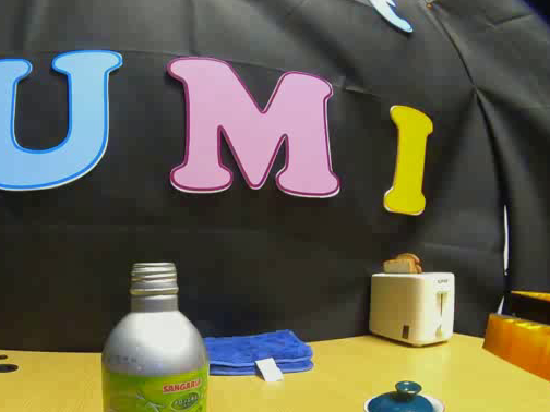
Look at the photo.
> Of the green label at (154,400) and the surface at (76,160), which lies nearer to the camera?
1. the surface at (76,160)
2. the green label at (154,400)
2. the green label at (154,400)
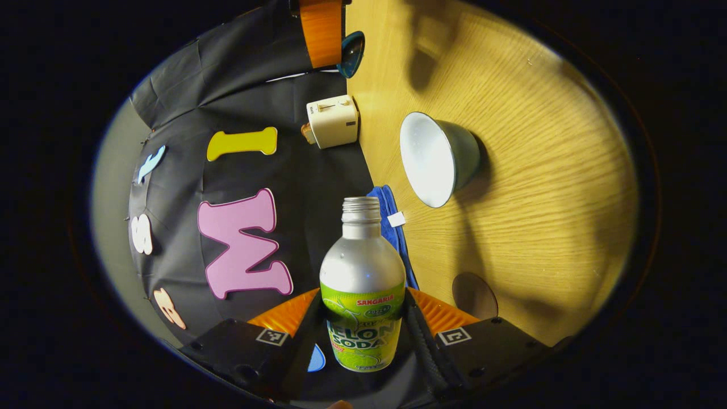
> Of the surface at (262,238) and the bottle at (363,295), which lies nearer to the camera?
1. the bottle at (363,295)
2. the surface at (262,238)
1. the bottle at (363,295)
